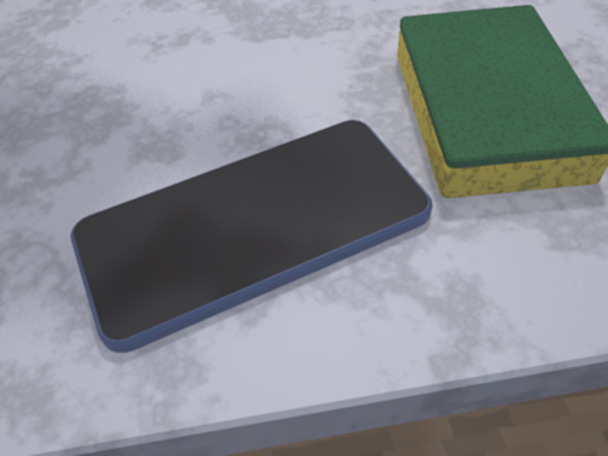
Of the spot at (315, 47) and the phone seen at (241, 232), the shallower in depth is the phone seen at (241, 232).
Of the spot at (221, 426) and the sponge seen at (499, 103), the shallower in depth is the spot at (221, 426).
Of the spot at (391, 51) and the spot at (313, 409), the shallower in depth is the spot at (313, 409).
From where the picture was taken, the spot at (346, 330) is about 21.8 cm away.
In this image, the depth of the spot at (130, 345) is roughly 21.2 cm.
